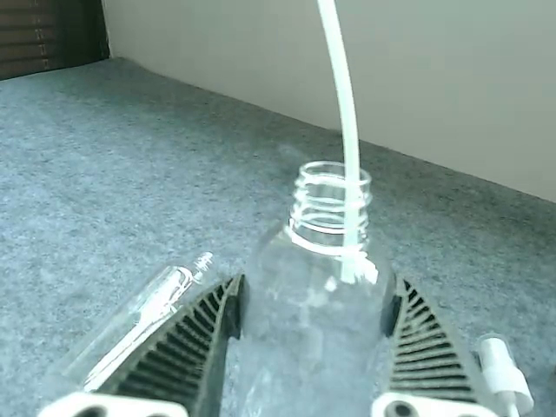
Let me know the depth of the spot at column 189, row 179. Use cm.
Approx. 38.4 cm.
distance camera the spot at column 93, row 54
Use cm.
Approx. 67.1 cm.
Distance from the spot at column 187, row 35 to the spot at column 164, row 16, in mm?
Approx. 49 mm.
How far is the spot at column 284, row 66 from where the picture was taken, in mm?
Approx. 506 mm.
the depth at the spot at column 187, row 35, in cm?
Approx. 57.9 cm.
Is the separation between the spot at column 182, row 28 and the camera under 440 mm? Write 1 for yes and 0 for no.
0
